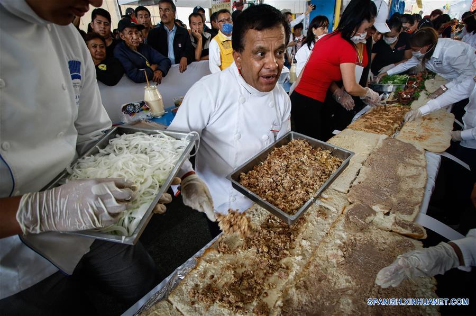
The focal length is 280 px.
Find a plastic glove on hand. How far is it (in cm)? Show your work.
Location: (74, 206)
Endpoints: (16, 217), (134, 194)
Apparent size = sqrt((134 - 16)**2 + (217 - 194)**2) = 120 px
True size ~ 21.6 cm
Depth = focal length * true size / apparent size = 280 * 21.6 / 120 = 50.4 cm
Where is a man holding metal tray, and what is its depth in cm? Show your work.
Location: (235, 111)
Endpoints: (202, 211), (273, 8)
Apparent size = sqrt((273 - 202)**2 + (211 - 8)**2) = 215 px
True size ~ 65.7 cm
Depth = focal length * true size / apparent size = 280 * 65.7 / 215 = 85.6 cm
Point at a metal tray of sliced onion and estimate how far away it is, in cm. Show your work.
Location: (135, 166)
Endpoints: (74, 233), (172, 131)
Apparent size = sqrt((172 - 74)**2 + (233 - 131)**2) = 141 px
True size ~ 33.1 cm
Depth = focal length * true size / apparent size = 280 * 33.1 / 141 = 65.7 cm
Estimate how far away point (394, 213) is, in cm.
79.6
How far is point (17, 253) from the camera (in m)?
0.559
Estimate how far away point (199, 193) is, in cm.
70.3
